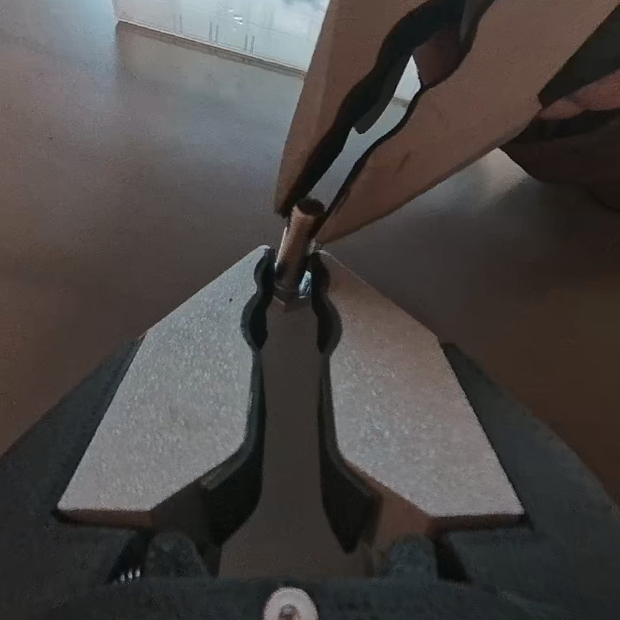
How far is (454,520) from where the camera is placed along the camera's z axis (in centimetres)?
6.5

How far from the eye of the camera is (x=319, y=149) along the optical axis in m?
0.123

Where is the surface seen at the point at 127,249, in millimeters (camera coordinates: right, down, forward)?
(-82, -27, 201)

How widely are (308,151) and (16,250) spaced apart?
5.47 inches

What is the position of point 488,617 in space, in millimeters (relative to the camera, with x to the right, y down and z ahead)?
(19, 33, 52)

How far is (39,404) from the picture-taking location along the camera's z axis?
0.523 ft

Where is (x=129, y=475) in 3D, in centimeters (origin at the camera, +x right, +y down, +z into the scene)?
(-2.7, 2.5, 6.9)

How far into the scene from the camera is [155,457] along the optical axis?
0.071 metres

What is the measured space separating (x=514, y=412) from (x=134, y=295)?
0.156m

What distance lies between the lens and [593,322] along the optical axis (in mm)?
253

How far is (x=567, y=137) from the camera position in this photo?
234mm

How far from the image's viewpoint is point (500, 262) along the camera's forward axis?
25.9 cm

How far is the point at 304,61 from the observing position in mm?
302

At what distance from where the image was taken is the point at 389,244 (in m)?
0.245
